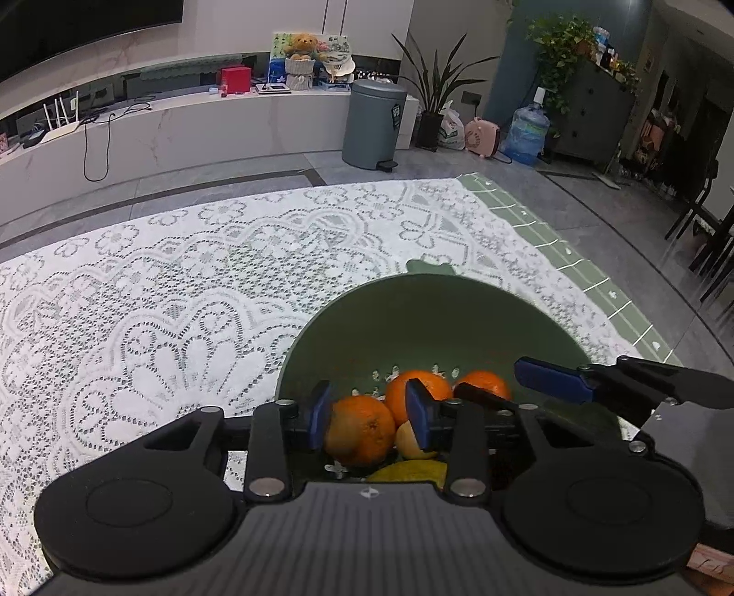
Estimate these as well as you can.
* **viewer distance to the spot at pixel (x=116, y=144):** 104.1 cm
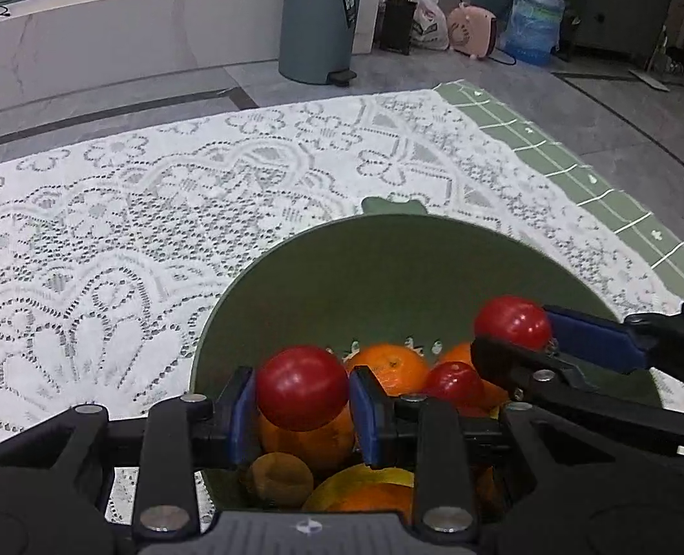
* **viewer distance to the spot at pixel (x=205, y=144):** 41.0 cm
